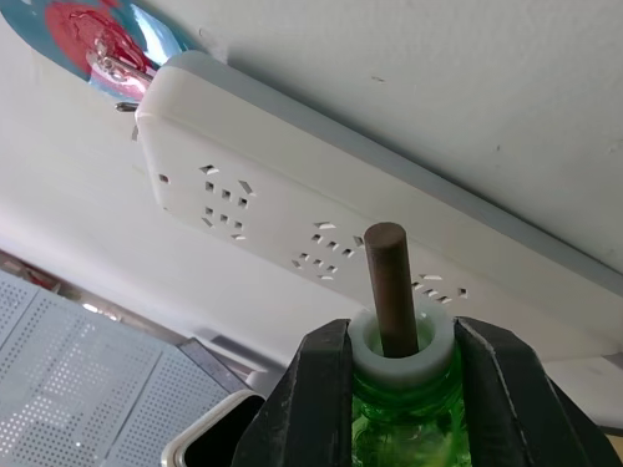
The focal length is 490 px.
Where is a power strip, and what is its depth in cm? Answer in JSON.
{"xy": [249, 166], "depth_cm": 14.3}
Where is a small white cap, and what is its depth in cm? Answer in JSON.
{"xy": [409, 371], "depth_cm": 8.9}
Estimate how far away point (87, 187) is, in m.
0.341
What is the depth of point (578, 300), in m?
0.163
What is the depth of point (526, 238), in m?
0.158
